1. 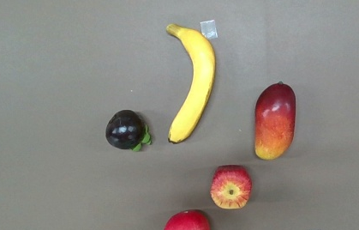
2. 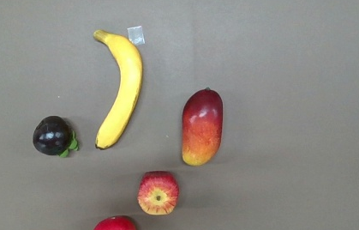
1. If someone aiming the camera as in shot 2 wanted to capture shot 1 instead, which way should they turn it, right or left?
Left.
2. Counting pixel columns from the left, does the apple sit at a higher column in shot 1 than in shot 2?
Yes.
